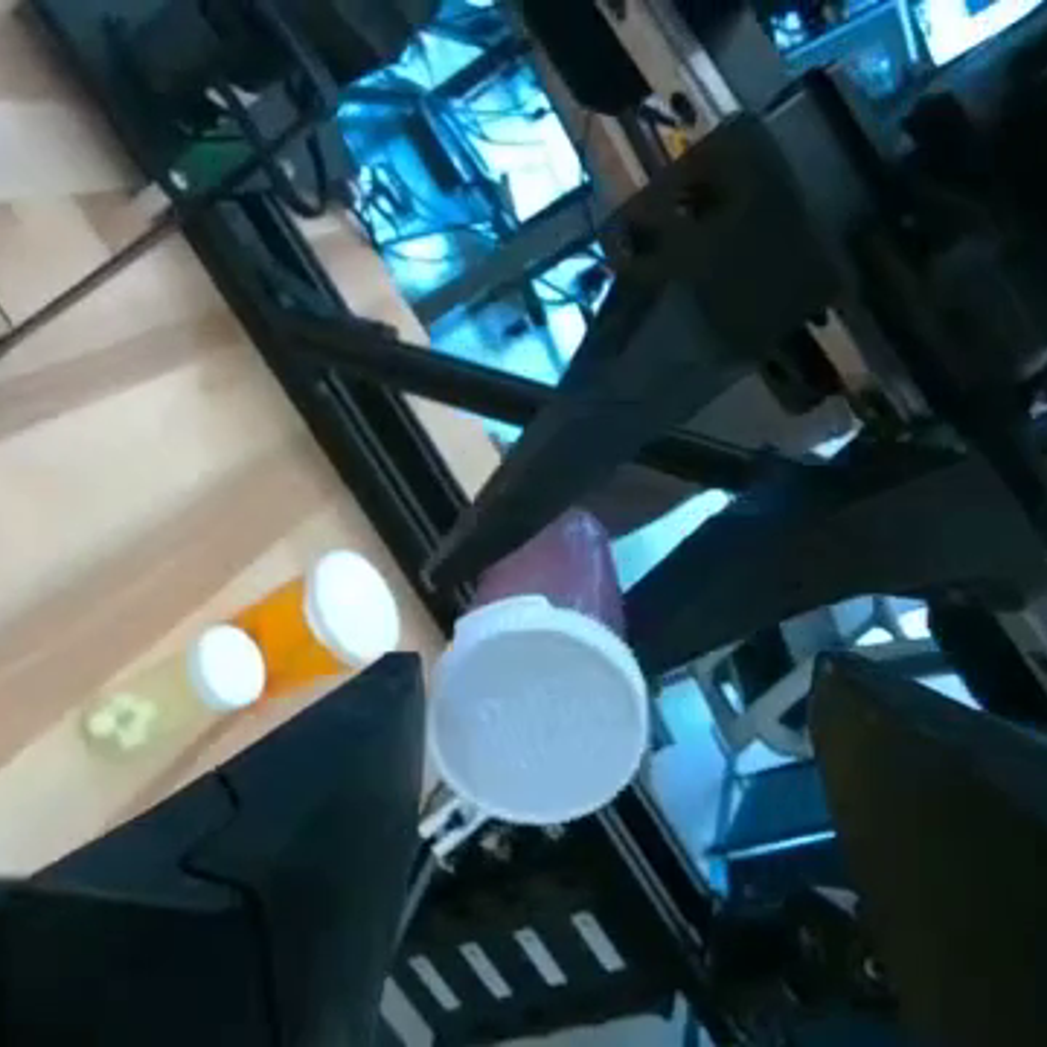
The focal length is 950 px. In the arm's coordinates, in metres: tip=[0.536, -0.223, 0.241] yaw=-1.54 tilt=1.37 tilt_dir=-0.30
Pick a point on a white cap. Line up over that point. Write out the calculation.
White cap: pixel (539, 713)
Where the gripper would land: (618, 697)
Error right in the picture: about -0.004 m
Error up in the picture: about -0.002 m
Picture right, in the arm's axes = (cos(yaw), sin(yaw)) = (cos(-1.54), sin(-1.54)) = (0.031, -1.000)
Picture up, in the arm's axes = (-sin(yaw), cos(yaw)) = (1.000, 0.031)
Move = error right * picture right + error up * picture up = -0.004 * (0.031, -1.000) + (-0.002) * (1.000, 0.031) = (-0.002, 0.004) m
New position = tip + move = (0.536, -0.223) + (-0.002, 0.004) = (0.534, -0.219) m
Length of the move = sqrt((-0.002)^2 + 0.004^2) = 0.004 m
Already lined up (within 0.02 m)? 0.004 < 0.02, so yes
